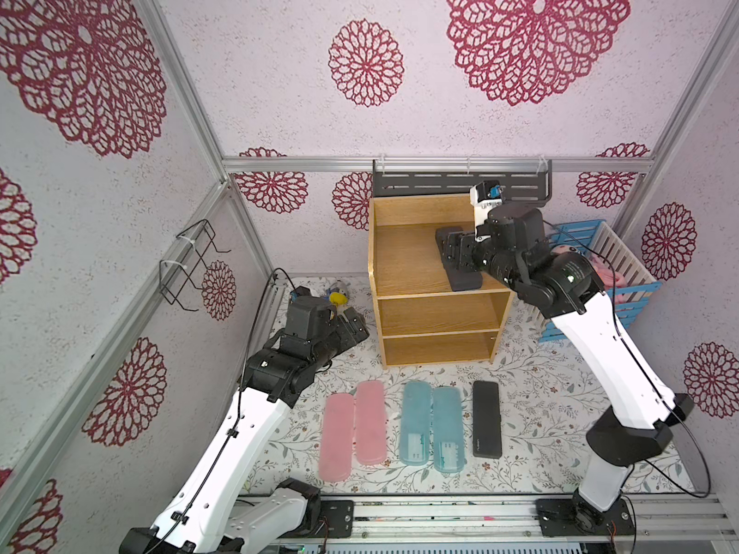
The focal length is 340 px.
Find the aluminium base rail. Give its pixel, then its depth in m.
(491, 522), 0.760 m
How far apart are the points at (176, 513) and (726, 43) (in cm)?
126.8
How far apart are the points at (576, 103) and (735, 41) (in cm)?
31.1
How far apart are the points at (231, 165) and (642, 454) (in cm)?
111.5
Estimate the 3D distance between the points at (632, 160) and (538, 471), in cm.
87.6
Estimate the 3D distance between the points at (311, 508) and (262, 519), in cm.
14.5
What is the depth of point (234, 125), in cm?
88.5
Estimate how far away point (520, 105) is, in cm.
85.7
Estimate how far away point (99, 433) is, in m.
0.609
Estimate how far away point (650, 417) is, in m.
0.431
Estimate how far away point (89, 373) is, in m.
0.571
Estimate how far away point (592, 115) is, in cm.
87.5
